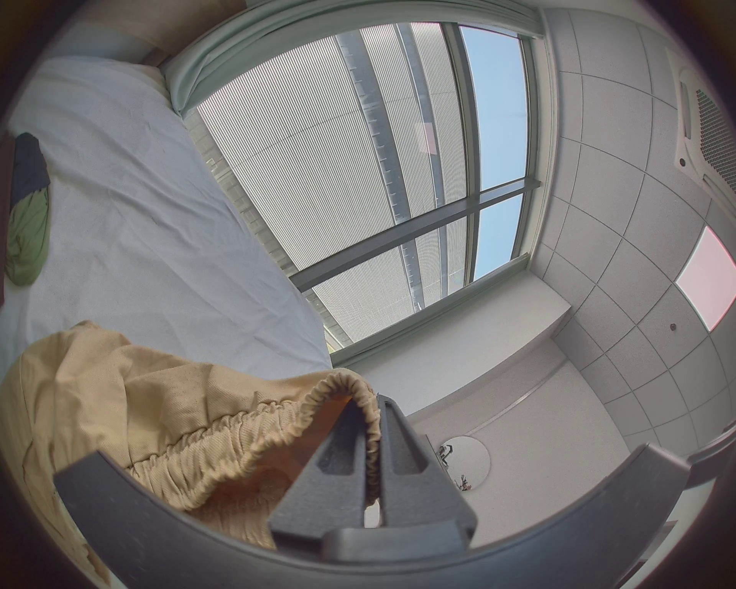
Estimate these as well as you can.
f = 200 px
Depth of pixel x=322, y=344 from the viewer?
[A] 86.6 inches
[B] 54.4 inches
B
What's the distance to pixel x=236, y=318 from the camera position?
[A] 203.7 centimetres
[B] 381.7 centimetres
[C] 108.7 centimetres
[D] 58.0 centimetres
D
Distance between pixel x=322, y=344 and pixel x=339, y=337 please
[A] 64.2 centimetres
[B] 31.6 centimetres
A
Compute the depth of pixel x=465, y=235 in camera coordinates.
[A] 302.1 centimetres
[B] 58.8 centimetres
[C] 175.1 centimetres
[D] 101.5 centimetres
C
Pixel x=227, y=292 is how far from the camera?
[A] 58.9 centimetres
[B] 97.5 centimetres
A
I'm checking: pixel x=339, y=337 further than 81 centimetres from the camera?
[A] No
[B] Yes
B
